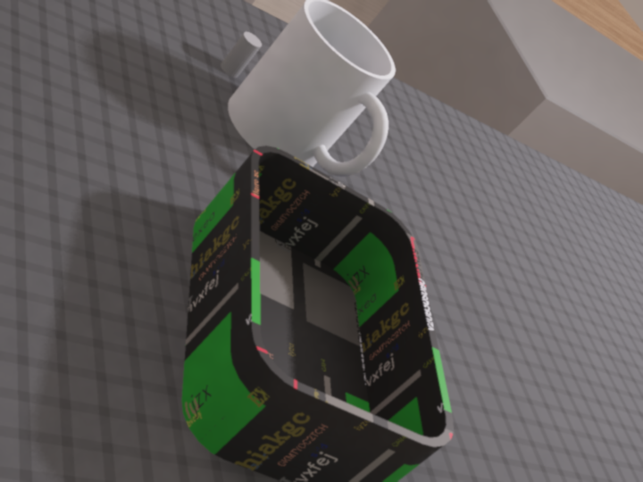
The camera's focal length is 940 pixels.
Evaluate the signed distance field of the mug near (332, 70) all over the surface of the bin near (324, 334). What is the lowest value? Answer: 6 centimeters
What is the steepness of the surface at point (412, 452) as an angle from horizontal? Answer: 90°
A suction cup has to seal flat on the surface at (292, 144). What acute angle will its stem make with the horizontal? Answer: 0°
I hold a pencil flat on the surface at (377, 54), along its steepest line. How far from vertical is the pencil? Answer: 0°
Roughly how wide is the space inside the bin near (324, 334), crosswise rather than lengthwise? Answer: 11 centimeters
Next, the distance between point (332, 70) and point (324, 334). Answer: 18 centimeters
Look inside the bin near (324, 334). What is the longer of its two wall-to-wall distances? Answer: 17 centimeters
